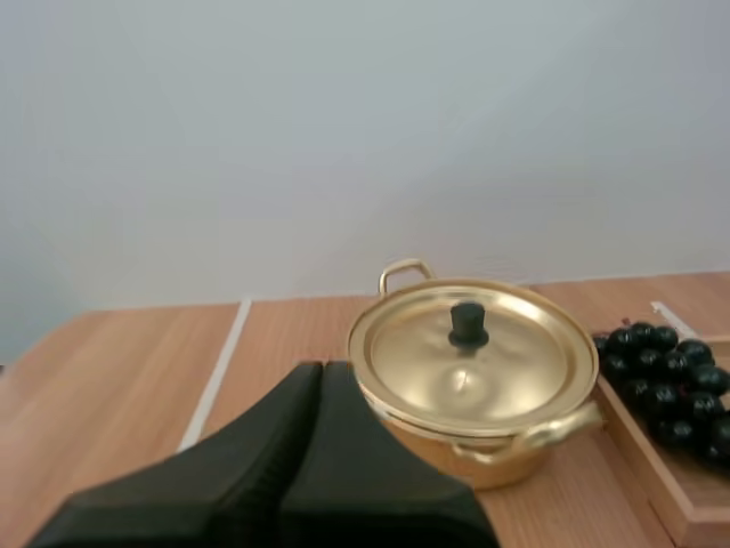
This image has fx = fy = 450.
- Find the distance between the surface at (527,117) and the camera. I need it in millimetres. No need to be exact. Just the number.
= 434
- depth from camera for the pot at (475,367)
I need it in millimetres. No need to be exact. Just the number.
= 287
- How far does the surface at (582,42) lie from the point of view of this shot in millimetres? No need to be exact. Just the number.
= 404
